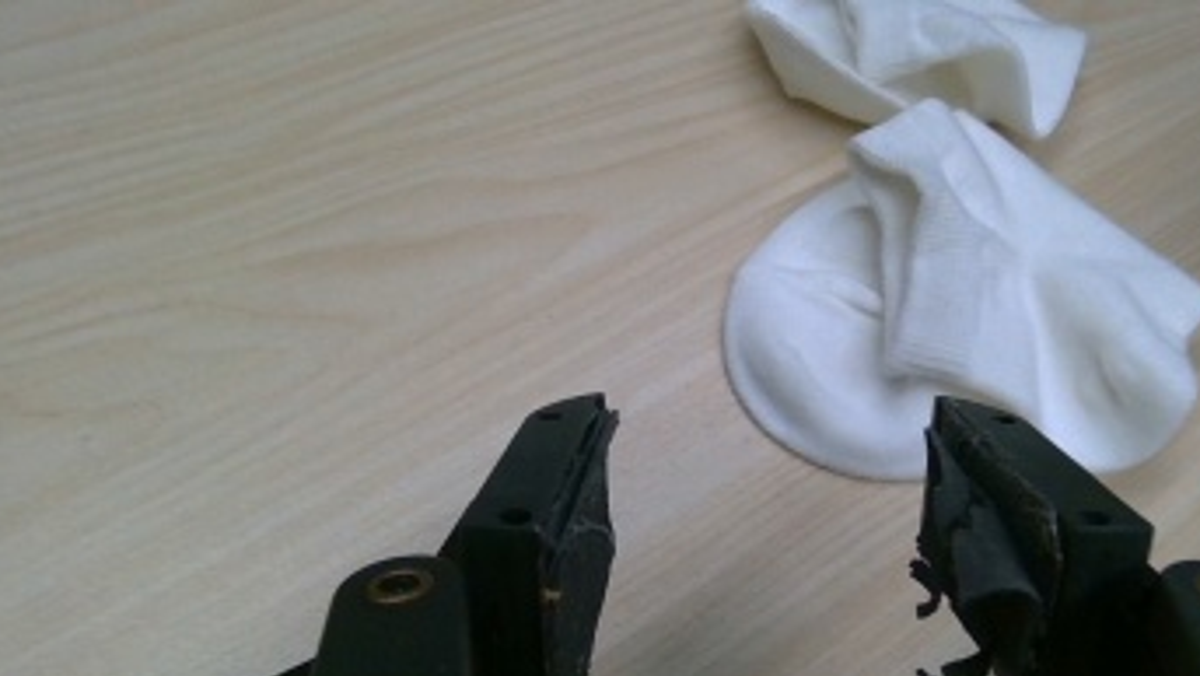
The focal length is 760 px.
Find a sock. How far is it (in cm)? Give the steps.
Location: (869, 57)
Edges: (764, 46), (1075, 72)
Size in the image = √((1075 − 764)² + (72 − 46)²) = 312 px
Real size ≈ 8.7 cm
Distance = focal length × real size / size in the image = 760 × 8.7 / 312 = 21.2 cm
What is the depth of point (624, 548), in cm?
13.9
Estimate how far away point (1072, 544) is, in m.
0.066
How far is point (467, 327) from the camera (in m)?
0.160
